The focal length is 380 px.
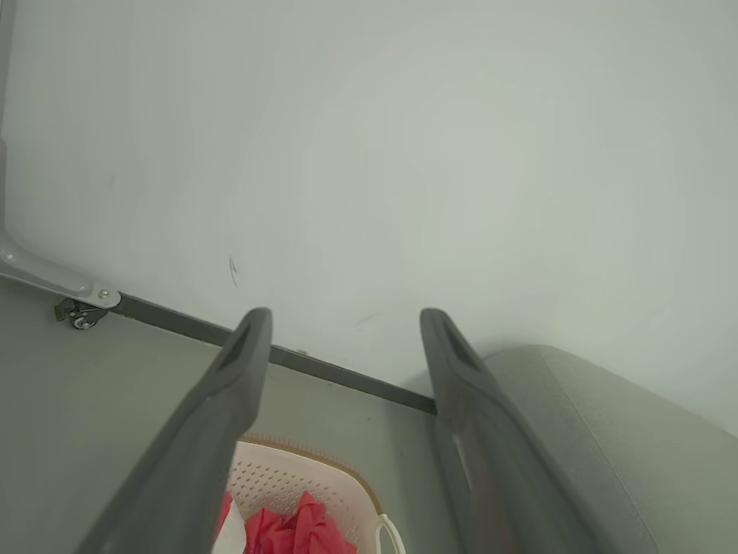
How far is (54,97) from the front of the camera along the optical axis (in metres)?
0.436

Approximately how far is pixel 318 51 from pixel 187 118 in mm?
192

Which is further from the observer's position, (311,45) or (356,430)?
(356,430)

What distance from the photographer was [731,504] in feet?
1.787

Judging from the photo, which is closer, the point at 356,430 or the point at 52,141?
the point at 52,141

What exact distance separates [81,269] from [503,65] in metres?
0.708

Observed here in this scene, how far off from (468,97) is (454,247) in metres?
0.241

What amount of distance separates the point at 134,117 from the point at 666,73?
0.715 metres

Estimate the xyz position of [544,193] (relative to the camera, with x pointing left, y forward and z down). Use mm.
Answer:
(-279, 600, -132)

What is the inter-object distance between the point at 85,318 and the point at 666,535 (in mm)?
853

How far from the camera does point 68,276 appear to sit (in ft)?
1.799

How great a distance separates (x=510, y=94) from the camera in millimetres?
503

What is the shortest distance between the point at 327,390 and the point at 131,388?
37.1 centimetres

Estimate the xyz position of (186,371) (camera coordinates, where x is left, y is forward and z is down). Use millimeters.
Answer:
(318, 643, 165)

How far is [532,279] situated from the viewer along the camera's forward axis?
704mm

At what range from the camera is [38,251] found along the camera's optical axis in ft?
1.827

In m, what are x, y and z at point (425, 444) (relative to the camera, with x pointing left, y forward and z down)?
(-0.125, 0.838, 0.370)

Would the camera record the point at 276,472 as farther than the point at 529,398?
No

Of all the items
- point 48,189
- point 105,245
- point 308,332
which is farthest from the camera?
point 308,332

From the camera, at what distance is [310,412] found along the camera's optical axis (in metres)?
0.729

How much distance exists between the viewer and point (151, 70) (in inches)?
17.20

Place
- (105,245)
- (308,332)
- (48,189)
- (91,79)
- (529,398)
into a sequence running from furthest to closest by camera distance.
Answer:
1. (308,332)
2. (529,398)
3. (105,245)
4. (48,189)
5. (91,79)

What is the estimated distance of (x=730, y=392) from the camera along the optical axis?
100.8 cm
